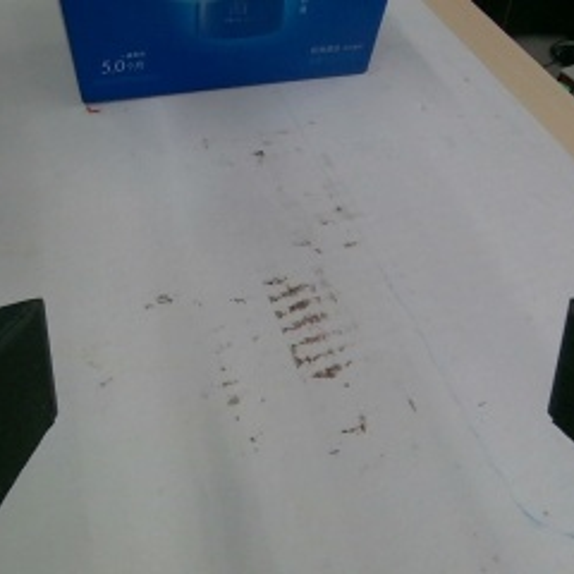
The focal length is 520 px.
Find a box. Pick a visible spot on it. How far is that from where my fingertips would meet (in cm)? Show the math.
Where the fingertips would meet: at (296, 316), depth ~ 11.2 cm
Box: at (156, 46), depth ~ 38.2 cm
Forward = object depth - fingertip depth = 38.2 - 11.2 = 27.0 cm
Right of the fingertips ~ -8.1 cm
Down from the fingertips ~ -18.3 cm
Total distance = sqrt(forward**2 + right**2 + down**2) = sqrt(27.0**2 + (-8.1)**2 + (-18.3)**2) = 33.6 cm
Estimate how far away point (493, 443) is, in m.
0.268
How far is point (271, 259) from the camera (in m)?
0.328
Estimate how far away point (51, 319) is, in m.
0.293
